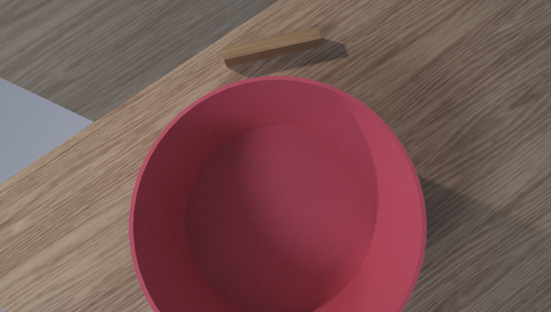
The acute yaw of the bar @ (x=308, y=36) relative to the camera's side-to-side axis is 12°.
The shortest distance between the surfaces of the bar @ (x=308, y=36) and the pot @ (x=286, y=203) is 0.067 m.
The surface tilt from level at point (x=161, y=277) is 82°.
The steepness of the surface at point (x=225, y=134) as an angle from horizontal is 82°.
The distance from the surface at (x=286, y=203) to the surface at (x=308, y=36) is 0.172 m.
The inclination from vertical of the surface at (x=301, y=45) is 1°.
